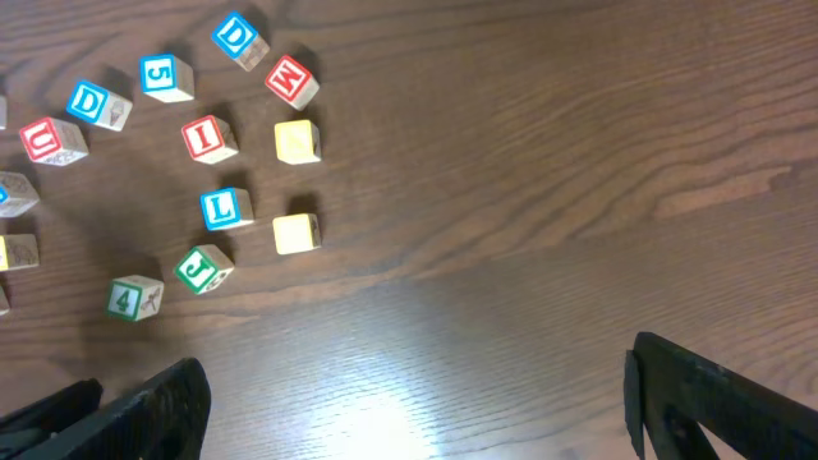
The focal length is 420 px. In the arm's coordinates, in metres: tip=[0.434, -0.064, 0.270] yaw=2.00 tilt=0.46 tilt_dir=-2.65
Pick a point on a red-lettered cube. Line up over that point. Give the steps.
Red-lettered cube: at (208, 134)
Going straight down, the gripper lands at: (416, 277)
Gap right in the picture ~ -0.175 m
Gap up in the picture ~ 0.121 m
Picture right, in the arm's axes = (cos(yaw), sin(yaw)) = (cos(2.00), sin(2.00)) = (-0.416, 0.909)
Picture up, in the arm's axes = (-sin(yaw), cos(yaw)) = (-0.909, -0.416)
Move = gap right * picture right + gap up * picture up = -0.175 * (-0.416, 0.909) + 0.121 * (-0.909, -0.416) = (-0.037, -0.209) m
New position = tip + move = (0.434, -0.064) + (-0.037, -0.209) = (0.397, -0.273) m
Length of the move = sqrt((-0.037)**2 + (-0.209)**2) = 0.212 m
Already lined up (within 0.02 m)? 0.212 >= 0.02, so no
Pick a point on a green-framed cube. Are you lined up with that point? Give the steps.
Green-framed cube: at (206, 267)
Going straight down, the gripper lands at: (416, 277)
Gap right in the picture ~ -0.177 m
Gap up in the picture ~ 0.009 m
Picture right, in the arm's axes = (cos(yaw), sin(yaw)) = (cos(2.00), sin(2.00)) = (-0.416, 0.909)
Picture up, in the arm's axes = (-sin(yaw), cos(yaw)) = (-0.909, -0.416)
Move = gap right * picture right + gap up * picture up = -0.177 * (-0.416, 0.909) + 0.009 * (-0.909, -0.416) = (0.065, -0.165) m
New position = tip + move = (0.434, -0.064) + (0.065, -0.165) = (0.499, -0.229) m
Length of the move = sqrt(0.065**2 + (-0.165)**2) = 0.177 m
Lined up (within 0.02 m)? 0.177 >= 0.02, so no
